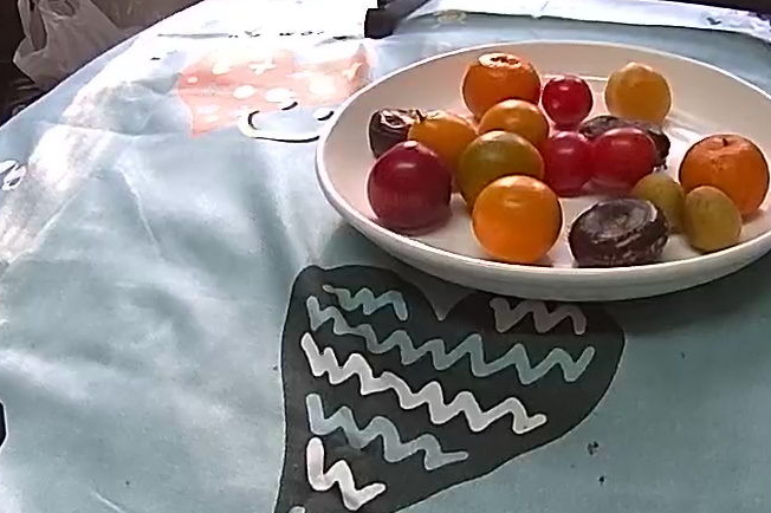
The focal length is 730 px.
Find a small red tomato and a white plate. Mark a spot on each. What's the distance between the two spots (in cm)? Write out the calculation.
Small red tomato: pixel (412, 186), depth: about 32.3 cm
White plate: pixel (714, 101), depth: about 41.0 cm
Offset in the image plane: about 18.9 cm
Depth offset = 41.0 - 32.3 = 8.7 cm
Straight-line distance = sqrt(offset in the image plane^2 + depth offset^2) = sqrt(18.9^2 + 8.7^2) = 20.8 cm
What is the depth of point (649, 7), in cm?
60.1
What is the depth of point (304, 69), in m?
0.51
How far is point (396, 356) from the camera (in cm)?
29.2
